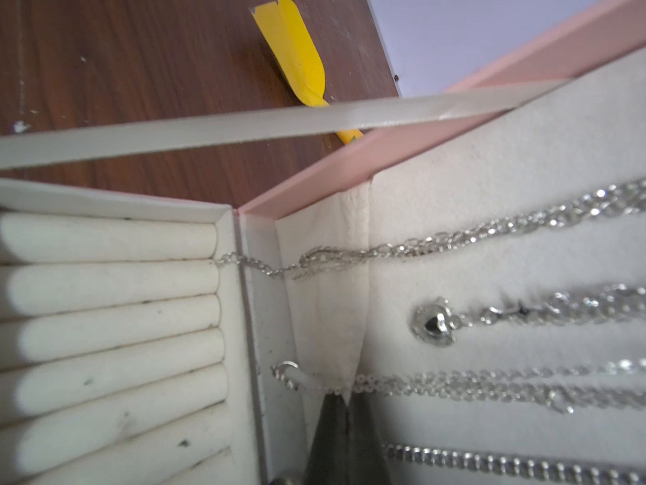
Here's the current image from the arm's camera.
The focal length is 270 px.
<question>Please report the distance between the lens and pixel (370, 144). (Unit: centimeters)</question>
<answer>about 8.5 cm</answer>
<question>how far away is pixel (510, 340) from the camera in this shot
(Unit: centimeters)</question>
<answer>about 6.5 cm</answer>
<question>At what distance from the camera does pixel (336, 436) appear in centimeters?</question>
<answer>about 7.3 cm</answer>
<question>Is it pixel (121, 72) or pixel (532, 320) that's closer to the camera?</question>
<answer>pixel (532, 320)</answer>
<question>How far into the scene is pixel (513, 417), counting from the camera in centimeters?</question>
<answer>about 6.4 cm</answer>
